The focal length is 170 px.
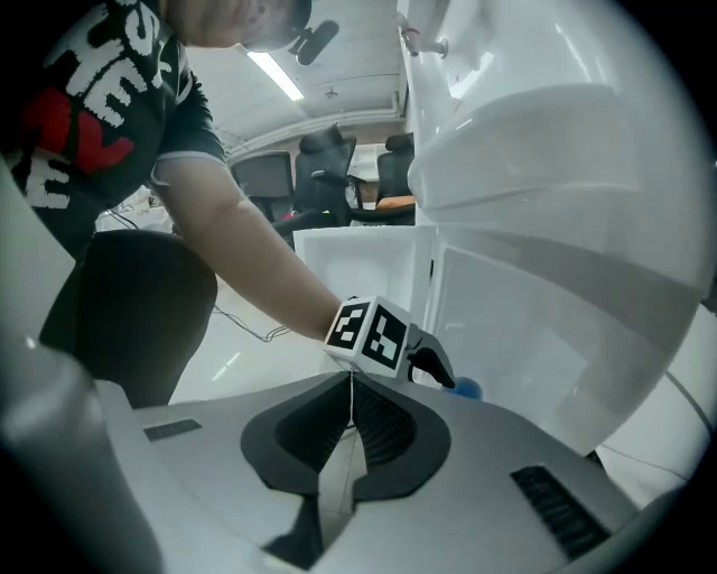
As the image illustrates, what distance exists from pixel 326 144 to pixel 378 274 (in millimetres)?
1165

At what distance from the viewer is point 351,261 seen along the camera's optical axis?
1.173 feet

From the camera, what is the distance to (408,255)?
29.7cm

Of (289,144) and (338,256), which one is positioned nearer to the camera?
(338,256)

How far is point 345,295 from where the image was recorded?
409 millimetres

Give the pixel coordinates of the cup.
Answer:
(467,388)

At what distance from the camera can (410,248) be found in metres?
0.289

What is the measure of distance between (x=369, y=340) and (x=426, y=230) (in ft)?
0.688

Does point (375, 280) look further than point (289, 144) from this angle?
No

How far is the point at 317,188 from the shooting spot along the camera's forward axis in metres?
1.059

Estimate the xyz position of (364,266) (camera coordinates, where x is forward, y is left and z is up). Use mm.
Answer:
(350, -12, 44)

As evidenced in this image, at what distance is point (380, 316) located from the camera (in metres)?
0.171

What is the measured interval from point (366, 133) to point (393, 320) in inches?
151.33

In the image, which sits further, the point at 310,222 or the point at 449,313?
the point at 310,222

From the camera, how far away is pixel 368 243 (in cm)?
31.9

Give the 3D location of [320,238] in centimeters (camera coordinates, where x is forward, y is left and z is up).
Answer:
(35.6, 8.2, 10.7)

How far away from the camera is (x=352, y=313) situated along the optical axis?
7.46 inches

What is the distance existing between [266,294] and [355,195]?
49.00 inches
